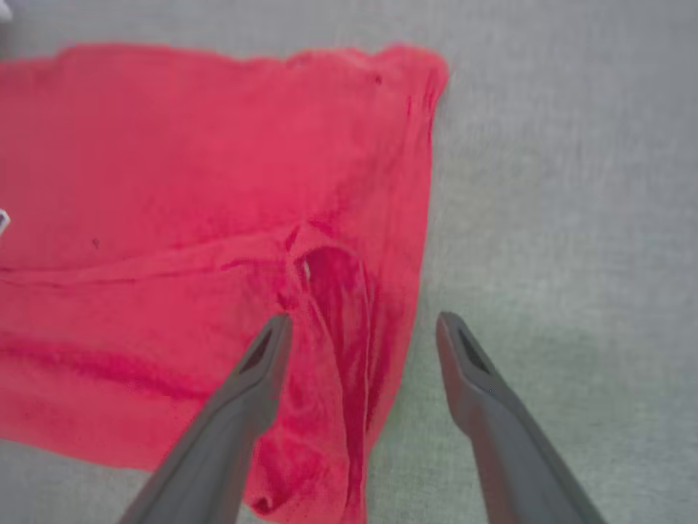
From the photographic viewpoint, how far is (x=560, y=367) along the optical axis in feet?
0.498

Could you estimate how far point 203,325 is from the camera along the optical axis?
170 mm

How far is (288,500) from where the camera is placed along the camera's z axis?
149 mm

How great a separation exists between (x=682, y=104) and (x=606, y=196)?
76 millimetres

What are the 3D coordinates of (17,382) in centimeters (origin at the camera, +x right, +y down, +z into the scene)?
(-16.2, 5.9, 17.2)

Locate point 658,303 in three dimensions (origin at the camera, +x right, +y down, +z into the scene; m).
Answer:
(0.137, 0.019, 0.153)

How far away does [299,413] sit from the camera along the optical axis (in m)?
0.151

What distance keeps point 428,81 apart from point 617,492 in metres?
0.209

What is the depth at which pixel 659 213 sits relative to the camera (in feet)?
0.536

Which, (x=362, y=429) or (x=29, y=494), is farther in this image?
(x=29, y=494)

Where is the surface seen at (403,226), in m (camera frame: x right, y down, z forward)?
(0.027, -0.017, 0.172)

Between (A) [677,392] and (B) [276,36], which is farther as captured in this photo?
(B) [276,36]

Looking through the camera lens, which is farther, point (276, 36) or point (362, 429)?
point (276, 36)

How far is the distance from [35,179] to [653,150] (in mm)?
329

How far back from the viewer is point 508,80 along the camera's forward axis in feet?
0.640

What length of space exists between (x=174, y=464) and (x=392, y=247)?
4.99 inches

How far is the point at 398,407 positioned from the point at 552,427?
0.211 feet

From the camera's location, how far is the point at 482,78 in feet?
0.648

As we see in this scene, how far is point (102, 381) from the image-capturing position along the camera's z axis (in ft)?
0.552

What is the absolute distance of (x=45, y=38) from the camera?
0.267 meters

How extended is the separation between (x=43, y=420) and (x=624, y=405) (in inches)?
10.51
